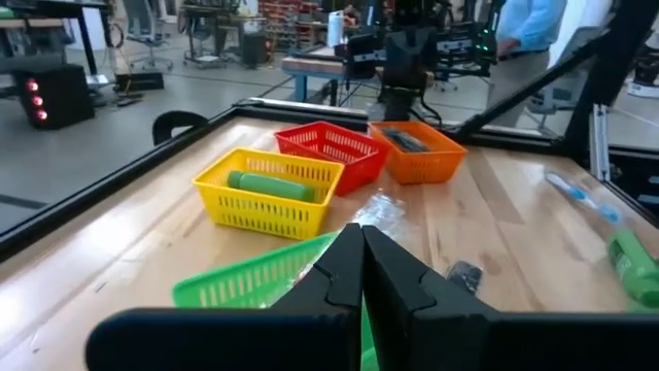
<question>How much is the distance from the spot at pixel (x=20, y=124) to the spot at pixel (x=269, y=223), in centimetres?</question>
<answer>Looks like 366.1 cm.</answer>
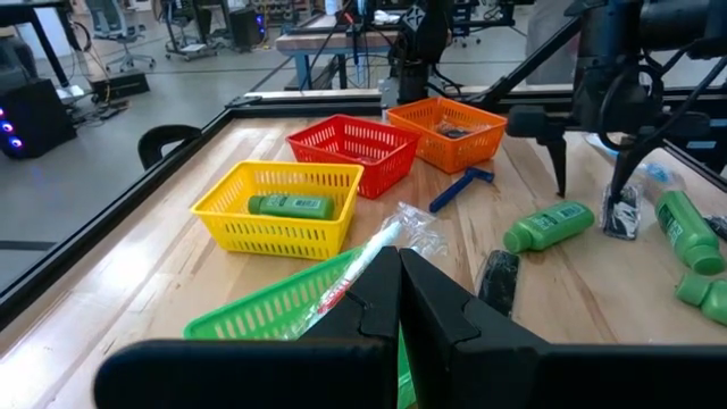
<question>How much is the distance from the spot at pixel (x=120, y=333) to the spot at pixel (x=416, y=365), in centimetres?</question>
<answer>Looks like 32.5 cm.</answer>
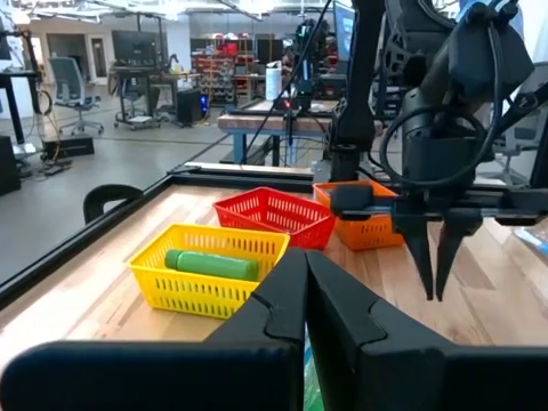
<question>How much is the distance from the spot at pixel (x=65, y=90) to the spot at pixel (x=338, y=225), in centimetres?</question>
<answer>Looks like 487.9 cm.</answer>
